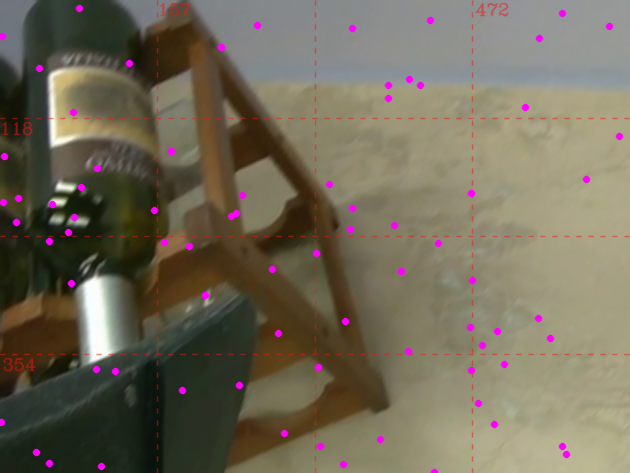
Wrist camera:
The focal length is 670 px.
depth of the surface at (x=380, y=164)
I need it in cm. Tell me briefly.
About 70.6 cm from the camera.
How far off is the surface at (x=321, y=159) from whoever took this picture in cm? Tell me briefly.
Depth: 74.7 cm.
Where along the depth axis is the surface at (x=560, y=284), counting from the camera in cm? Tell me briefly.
It's 54.1 cm away.
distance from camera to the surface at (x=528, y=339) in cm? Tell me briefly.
It's 52.8 cm away.
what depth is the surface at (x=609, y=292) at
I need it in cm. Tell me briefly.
Estimated at 51.7 cm.
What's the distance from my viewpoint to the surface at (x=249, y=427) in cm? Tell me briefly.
Depth: 56.1 cm.
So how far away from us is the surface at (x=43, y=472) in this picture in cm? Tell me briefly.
It's about 8.2 cm away.
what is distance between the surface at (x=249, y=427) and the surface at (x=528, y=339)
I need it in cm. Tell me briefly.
~24.0 cm
